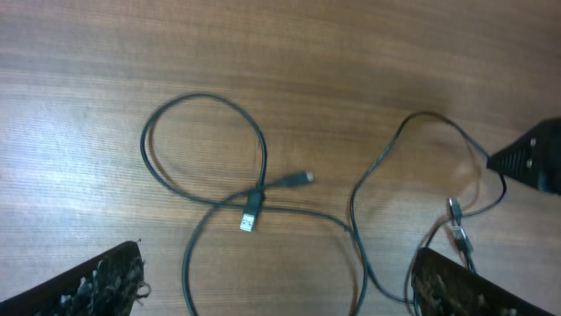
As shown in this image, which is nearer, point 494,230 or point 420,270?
point 420,270

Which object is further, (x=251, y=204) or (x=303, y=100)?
(x=303, y=100)

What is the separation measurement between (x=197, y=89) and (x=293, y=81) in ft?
0.346

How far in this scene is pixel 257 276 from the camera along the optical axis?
27.4cm

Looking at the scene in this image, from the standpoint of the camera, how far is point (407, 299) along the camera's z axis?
30.3 cm

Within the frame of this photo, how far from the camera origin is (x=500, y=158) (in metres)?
0.305

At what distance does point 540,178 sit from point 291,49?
0.893 feet

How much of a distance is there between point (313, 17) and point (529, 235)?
0.384 metres

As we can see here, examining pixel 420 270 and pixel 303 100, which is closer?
pixel 420 270

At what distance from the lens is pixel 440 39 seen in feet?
1.261

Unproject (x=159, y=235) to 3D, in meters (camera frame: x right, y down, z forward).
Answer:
(-0.113, 0.071, 0.262)

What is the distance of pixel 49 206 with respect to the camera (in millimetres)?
247

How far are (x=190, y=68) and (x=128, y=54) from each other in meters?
0.062

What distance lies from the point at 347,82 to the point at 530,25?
1.105ft

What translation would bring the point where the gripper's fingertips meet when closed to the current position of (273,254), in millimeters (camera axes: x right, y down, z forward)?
(-6, 61, 186)

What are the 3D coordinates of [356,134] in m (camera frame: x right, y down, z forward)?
(0.087, -0.028, 0.327)

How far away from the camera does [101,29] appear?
28.6cm

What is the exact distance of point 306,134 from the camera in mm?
314

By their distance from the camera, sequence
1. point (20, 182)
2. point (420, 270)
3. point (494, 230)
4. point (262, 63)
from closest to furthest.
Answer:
1. point (420, 270)
2. point (20, 182)
3. point (262, 63)
4. point (494, 230)

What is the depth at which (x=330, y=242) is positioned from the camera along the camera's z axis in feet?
0.973

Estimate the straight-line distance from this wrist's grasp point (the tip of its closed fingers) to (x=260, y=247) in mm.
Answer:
193

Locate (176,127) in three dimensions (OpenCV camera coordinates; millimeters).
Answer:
(-104, -31, 284)

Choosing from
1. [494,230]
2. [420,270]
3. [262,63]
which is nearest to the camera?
[420,270]

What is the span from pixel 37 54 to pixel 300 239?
0.311 metres

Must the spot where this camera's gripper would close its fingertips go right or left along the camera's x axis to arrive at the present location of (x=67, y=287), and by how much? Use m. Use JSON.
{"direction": "left", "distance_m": 0.047}

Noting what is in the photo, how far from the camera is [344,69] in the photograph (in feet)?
1.117

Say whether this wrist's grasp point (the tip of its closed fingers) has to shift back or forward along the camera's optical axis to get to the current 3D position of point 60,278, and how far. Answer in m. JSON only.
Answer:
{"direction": "back", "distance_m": 0.029}
